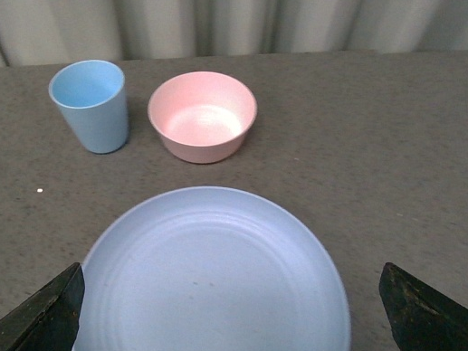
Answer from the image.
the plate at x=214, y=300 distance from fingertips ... 221 mm
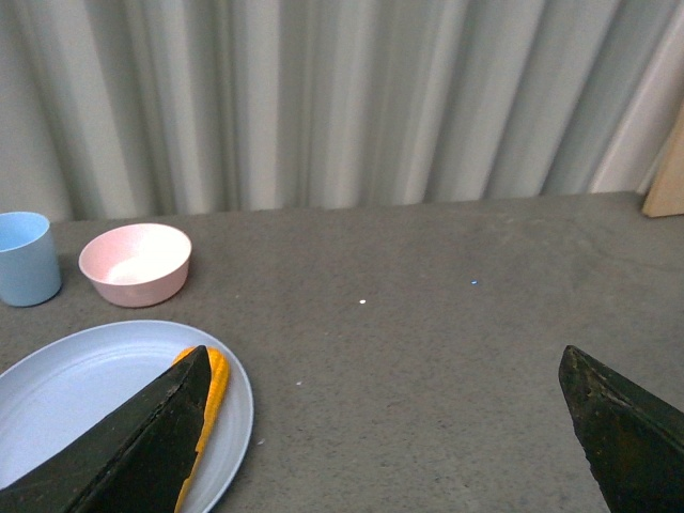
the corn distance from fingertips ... 300 mm
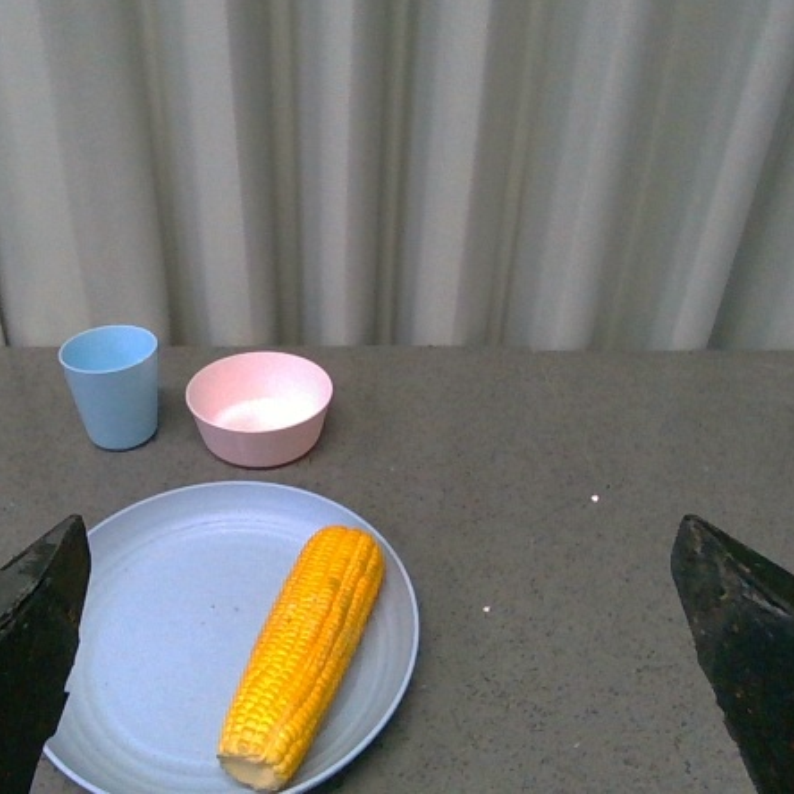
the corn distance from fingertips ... 291 mm
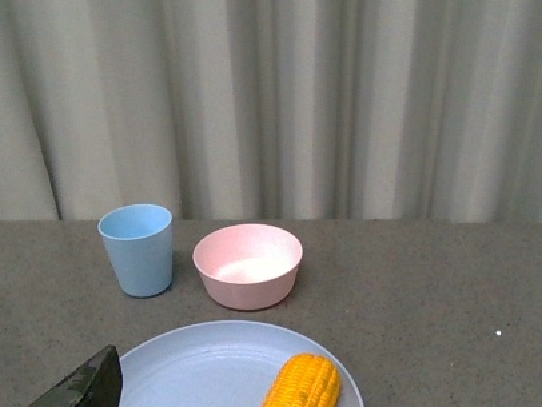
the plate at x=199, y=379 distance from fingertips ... 389 mm
